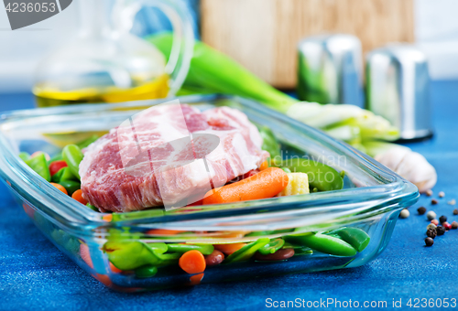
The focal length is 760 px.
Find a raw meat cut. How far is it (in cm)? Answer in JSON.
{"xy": [166, 165], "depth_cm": 43.4}
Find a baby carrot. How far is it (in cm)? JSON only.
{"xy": [250, 187], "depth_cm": 43.5}
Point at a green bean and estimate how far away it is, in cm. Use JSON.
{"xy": [323, 243], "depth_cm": 40.3}
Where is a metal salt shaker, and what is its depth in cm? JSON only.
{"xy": [400, 89], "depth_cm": 68.5}
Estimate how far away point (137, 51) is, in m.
0.695
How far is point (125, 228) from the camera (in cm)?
36.8
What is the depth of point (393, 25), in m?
0.915
